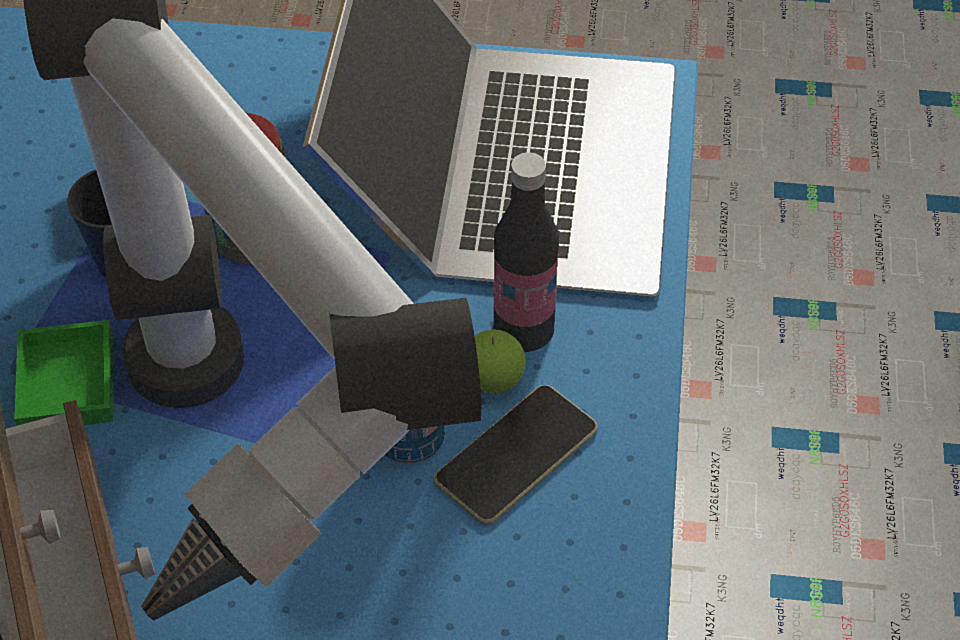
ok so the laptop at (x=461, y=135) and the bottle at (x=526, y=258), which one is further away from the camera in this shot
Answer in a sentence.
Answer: From the camera's viewpoint, the farther of the laptop at (x=461, y=135) and the bottle at (x=526, y=258) is the laptop.
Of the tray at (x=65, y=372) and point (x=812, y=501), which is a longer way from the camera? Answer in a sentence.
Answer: Of the tray at (x=65, y=372) and point (x=812, y=501), the one with the larger depth is point (x=812, y=501).
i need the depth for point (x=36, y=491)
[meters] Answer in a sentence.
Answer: The depth at point (x=36, y=491) is 1.49 m.
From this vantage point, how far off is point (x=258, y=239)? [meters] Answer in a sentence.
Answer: The z-distance from the camera to point (x=258, y=239) is 1.14 m.
